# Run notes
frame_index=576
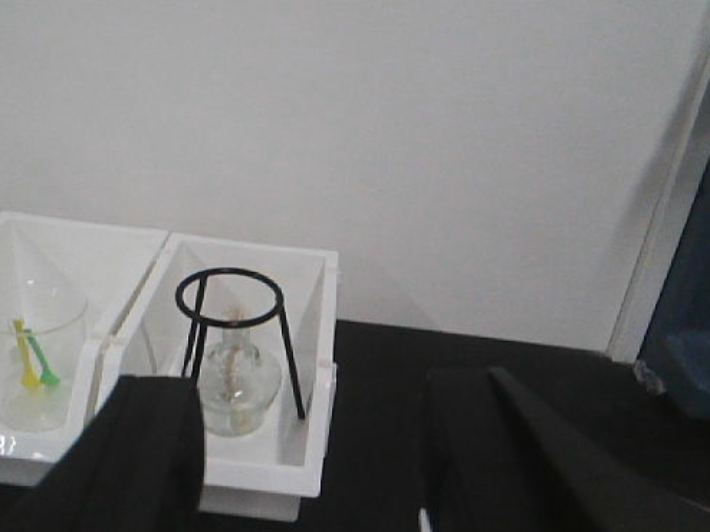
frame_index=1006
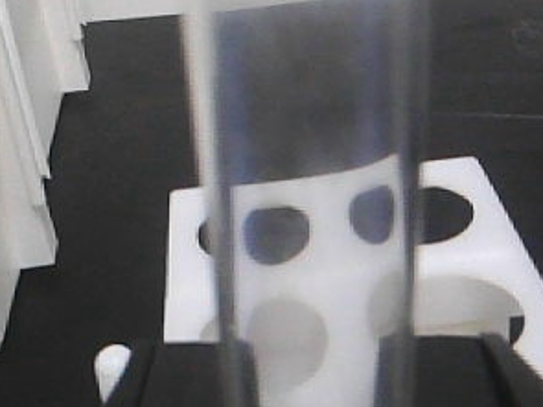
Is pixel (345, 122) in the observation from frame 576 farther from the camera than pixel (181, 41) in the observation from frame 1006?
yes
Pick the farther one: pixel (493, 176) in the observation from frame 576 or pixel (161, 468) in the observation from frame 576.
pixel (493, 176) in the observation from frame 576
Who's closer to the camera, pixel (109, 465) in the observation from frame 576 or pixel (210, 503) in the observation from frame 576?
pixel (109, 465) in the observation from frame 576
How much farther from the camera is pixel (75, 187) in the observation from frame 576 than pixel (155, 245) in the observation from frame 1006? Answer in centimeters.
34.8
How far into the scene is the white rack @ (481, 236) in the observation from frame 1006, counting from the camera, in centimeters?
18.0
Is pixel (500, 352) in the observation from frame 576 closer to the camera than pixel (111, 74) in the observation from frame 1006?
no
